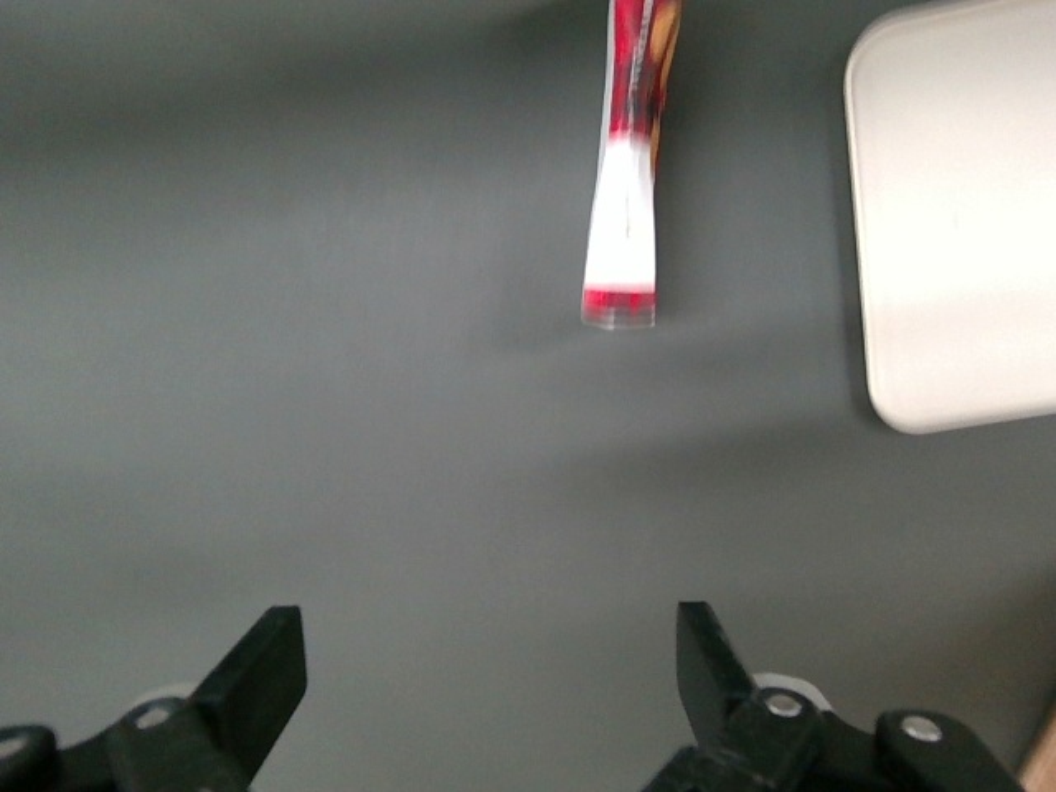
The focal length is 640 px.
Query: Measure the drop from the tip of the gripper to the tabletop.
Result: 30.6 cm.
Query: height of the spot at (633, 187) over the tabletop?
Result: 10.5 cm.
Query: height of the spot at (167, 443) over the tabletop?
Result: 0.0 cm.
